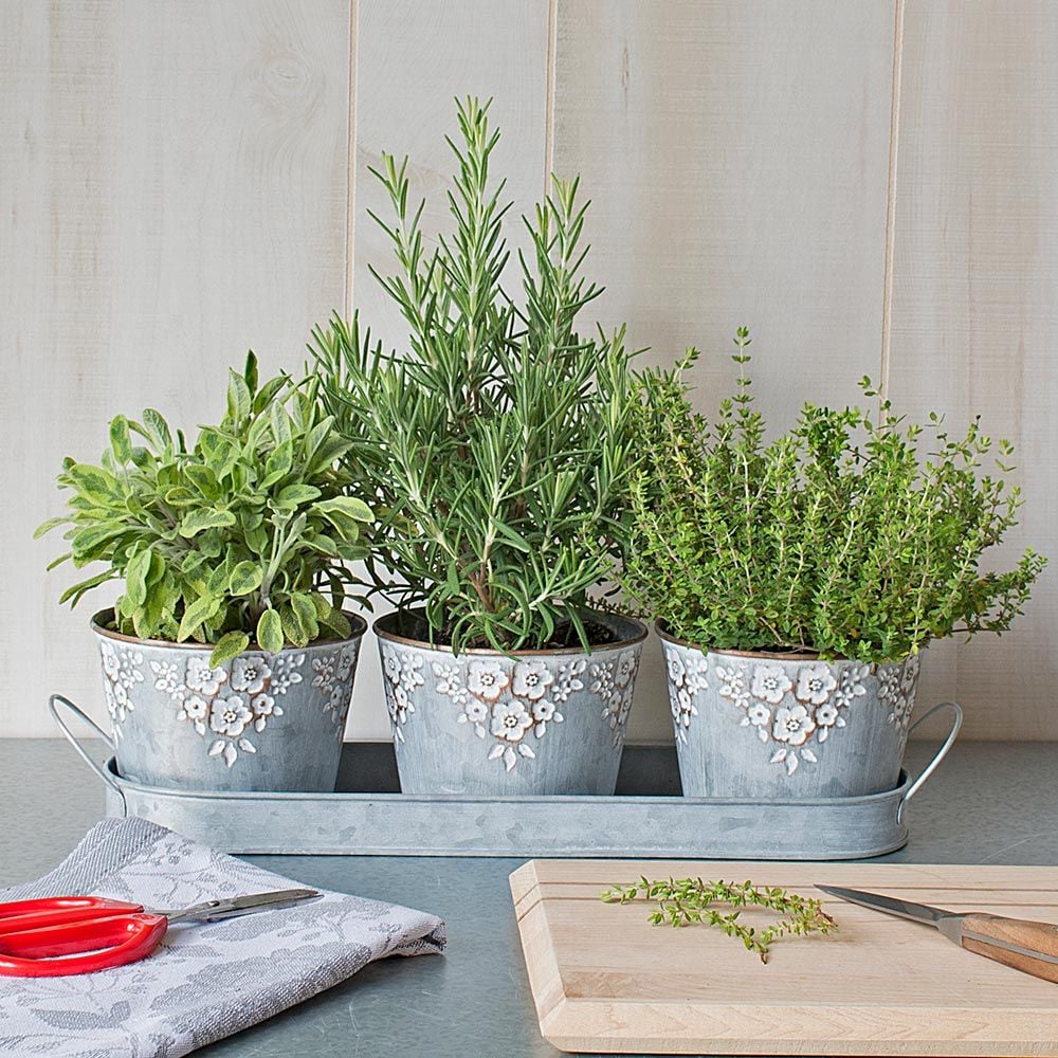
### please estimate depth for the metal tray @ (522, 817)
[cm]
96.0 cm.

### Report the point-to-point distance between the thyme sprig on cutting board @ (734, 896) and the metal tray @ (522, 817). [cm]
13.1 cm.

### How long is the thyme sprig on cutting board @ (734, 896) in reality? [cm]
10.1 cm.

